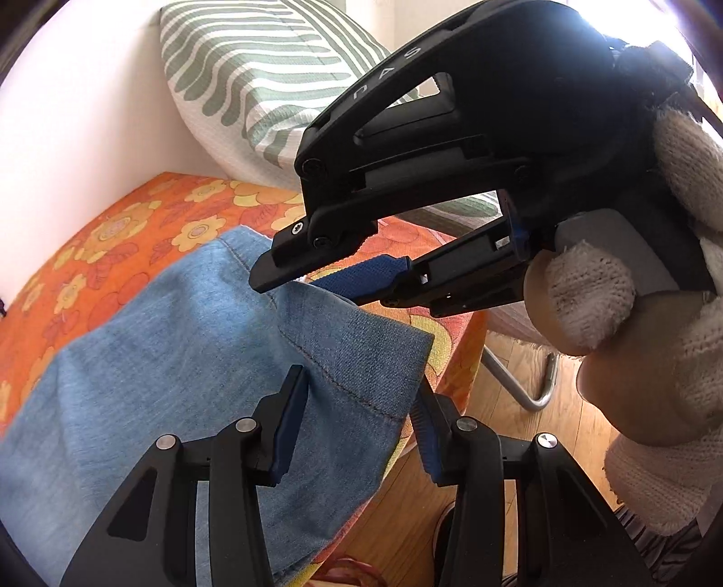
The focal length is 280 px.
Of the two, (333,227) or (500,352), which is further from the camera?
(500,352)

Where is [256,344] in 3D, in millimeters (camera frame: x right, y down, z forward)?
(-55, 24, 144)

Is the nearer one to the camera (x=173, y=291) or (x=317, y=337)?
(x=317, y=337)

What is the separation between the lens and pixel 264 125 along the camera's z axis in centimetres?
31.4

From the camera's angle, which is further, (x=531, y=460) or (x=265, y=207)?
(x=265, y=207)

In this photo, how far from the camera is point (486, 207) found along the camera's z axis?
24.4cm

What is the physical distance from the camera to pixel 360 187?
77 millimetres

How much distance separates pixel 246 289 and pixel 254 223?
0.397ft

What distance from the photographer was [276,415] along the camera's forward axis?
3.18 inches

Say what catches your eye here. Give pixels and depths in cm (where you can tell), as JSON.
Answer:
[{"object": "orange flowered cover", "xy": [136, 235], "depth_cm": 27.5}, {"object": "bent metal tube leg", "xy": [536, 404], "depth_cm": 42.6}, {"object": "green-and-white striped cushion", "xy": [253, 77], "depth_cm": 28.7}, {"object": "white knit glove", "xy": [588, 303]}]

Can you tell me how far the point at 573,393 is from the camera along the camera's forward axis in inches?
18.24

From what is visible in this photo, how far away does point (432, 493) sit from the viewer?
0.378 m

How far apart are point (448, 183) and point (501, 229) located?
0.046 m

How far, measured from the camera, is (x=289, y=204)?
28.8cm

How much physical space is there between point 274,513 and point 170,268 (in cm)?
18.6

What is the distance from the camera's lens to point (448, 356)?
15.6 cm

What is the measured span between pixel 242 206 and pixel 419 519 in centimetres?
53.7

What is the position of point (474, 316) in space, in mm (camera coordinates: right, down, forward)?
(110, 16, 242)
